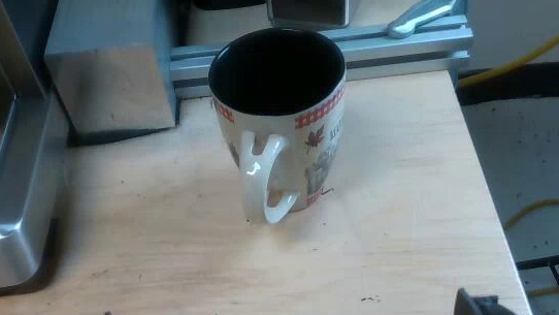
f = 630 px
[request] Please tell me the depth of the mug as seen from the camera.
[reply] ~35.8 cm
[request] Looking at the mug, how wide is it?
[reply] ~7.6 cm
[request] closer one? the rail / the bench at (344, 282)
[reply] The bench
[request] dist the rail at (386, 49) to the bench?
[reply] ~20.5 cm
[request] Report the longest visible dimension of the mug.
[reply] ~11.6 cm
